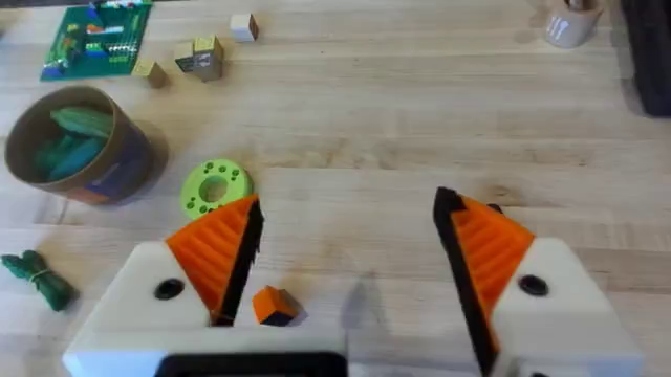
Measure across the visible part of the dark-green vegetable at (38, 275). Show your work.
Actual size ~ 10.0 cm
Edge pixels: (15, 254), (71, 304)
Size in the image = sqrt((71 - 15)**2 + (304 - 254)**2) = 75 px
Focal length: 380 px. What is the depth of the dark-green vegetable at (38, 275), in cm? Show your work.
Distance from the camera = focal length * actual size / size in the image = 380 * 10.0 / 75 = 50.7 cm
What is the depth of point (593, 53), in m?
0.541
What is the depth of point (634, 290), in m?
0.412
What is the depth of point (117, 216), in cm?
52.2
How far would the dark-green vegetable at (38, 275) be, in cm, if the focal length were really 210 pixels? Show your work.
Distance from the camera = focal length * actual size / size in the image = 210 * 10.0 / 75 = 28.0 cm
